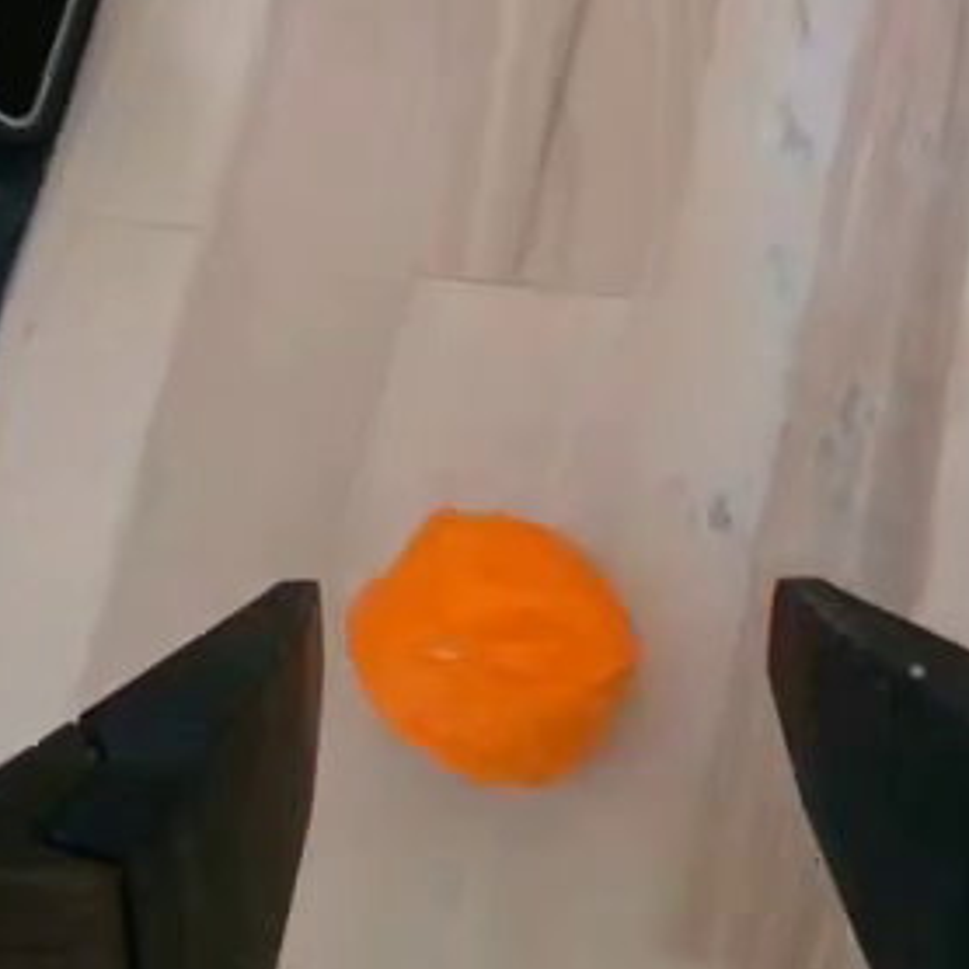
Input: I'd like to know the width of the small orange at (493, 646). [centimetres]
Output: My estimate is 3.9 centimetres.
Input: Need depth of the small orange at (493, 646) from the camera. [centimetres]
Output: It's about 16.0 centimetres away.
